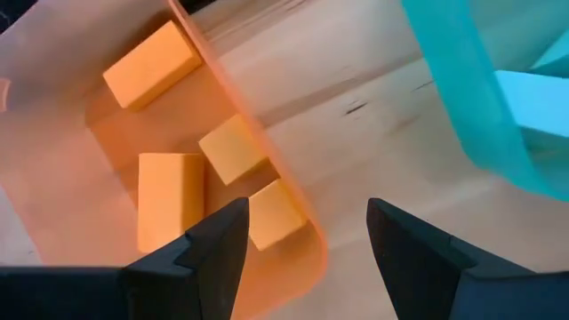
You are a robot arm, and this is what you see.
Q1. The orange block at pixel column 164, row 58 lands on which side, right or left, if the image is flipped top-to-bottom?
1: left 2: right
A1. 1: left

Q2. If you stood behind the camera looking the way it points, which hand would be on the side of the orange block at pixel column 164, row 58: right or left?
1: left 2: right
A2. 1: left

